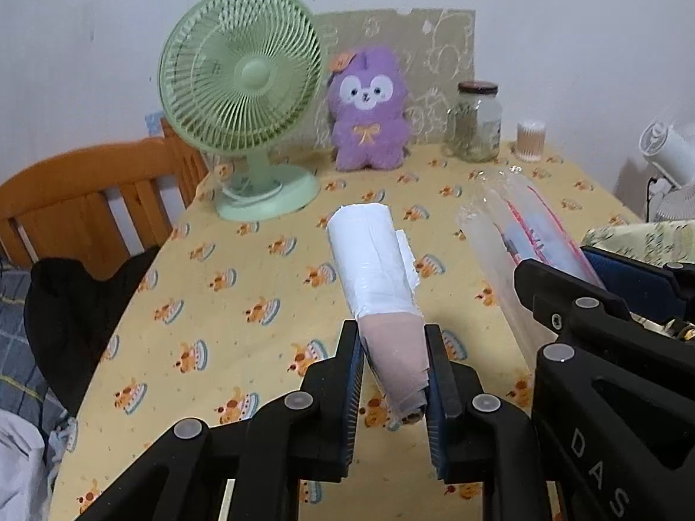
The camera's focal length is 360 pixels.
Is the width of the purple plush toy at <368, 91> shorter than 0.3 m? yes
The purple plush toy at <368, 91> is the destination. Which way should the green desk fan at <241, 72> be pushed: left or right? right
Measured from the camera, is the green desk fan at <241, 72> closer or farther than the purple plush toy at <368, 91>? closer
